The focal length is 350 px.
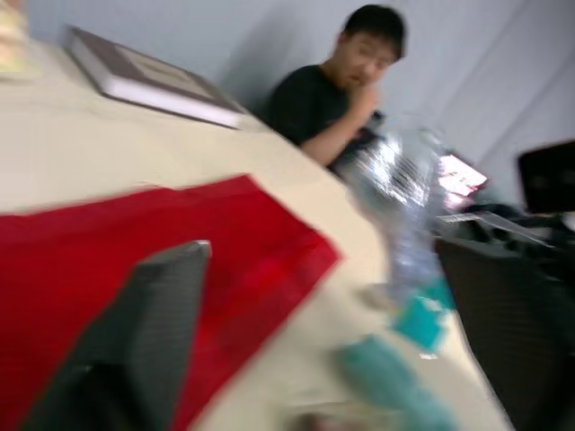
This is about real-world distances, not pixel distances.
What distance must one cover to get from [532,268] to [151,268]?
0.08 metres

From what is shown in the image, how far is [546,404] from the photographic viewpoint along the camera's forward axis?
6.1 cm

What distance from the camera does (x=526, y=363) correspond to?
2.60 inches

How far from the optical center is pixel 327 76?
3.183ft

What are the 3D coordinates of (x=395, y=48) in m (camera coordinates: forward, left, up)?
(0.910, -0.271, 0.447)

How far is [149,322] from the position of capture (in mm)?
64

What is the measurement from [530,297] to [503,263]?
10mm

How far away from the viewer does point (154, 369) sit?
66 millimetres

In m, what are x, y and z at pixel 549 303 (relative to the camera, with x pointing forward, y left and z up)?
(0.064, -0.047, -0.015)

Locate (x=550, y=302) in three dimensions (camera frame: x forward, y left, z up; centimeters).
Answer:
(6.5, -4.8, -1.5)

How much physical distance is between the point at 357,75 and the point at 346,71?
31mm

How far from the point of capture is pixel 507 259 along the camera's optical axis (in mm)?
75

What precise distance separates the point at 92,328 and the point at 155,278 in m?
0.01

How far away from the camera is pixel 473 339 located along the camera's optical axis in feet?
0.28

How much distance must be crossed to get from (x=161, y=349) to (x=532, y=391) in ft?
0.23

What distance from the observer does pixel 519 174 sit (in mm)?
183

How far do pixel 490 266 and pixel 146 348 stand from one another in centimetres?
7.3

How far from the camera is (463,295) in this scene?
9.1cm
